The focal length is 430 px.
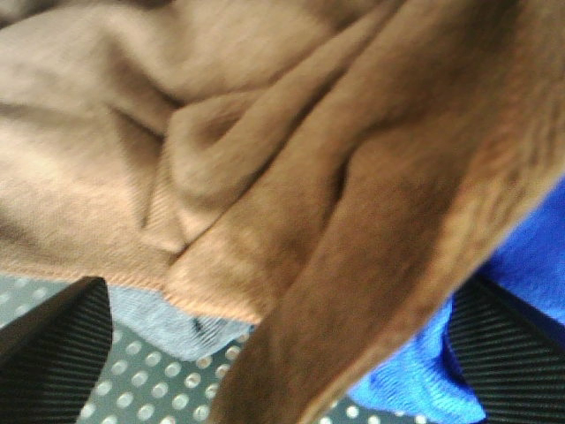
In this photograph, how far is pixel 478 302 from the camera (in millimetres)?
106

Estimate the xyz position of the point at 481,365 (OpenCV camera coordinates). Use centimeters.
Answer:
(4.8, 4.1, 10.5)

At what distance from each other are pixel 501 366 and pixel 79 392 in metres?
0.097

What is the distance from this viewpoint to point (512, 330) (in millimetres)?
93

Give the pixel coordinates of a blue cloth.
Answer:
(535, 265)

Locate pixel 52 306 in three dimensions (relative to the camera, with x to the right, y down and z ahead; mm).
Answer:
(-51, 25, 98)

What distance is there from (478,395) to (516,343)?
2.3 centimetres

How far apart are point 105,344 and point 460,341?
93mm

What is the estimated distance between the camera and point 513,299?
10.2 centimetres

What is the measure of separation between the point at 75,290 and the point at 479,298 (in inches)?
3.84

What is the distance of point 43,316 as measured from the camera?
9.3 cm

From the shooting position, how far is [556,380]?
8.0 cm

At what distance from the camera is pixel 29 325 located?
8.9cm

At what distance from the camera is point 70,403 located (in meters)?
0.099

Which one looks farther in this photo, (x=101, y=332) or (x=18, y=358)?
(x=101, y=332)

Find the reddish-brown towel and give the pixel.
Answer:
[264,132]

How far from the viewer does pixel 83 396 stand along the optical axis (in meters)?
0.105
